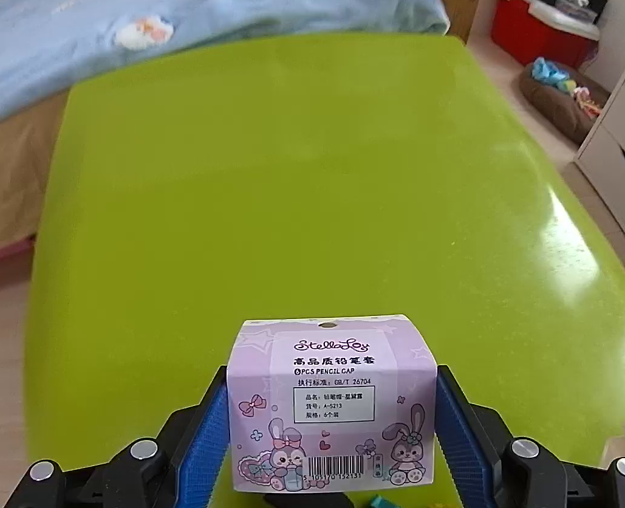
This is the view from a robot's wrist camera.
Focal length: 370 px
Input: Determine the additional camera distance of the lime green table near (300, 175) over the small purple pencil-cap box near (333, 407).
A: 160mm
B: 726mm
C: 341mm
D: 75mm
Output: A
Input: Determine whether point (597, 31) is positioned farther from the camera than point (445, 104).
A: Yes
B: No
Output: A
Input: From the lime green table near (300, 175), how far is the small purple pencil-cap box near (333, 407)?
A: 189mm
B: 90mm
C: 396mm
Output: A
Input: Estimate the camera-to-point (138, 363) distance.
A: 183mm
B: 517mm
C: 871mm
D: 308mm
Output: A
